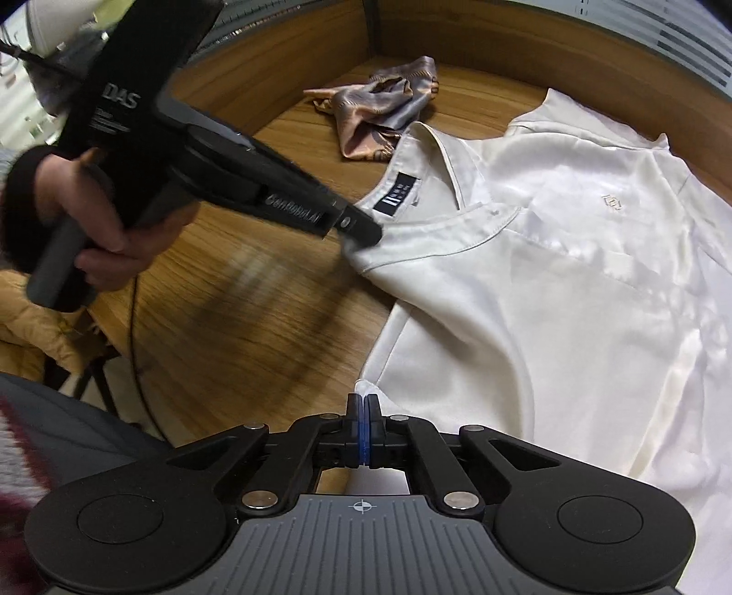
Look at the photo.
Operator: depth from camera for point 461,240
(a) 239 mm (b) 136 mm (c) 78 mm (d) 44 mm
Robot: a
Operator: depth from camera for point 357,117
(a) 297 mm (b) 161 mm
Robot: a
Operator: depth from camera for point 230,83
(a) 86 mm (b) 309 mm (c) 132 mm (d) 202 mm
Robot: b
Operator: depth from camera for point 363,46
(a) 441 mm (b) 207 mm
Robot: a
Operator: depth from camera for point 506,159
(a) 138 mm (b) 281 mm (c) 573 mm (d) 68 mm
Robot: b
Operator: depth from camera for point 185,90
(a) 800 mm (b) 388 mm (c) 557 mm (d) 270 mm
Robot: d
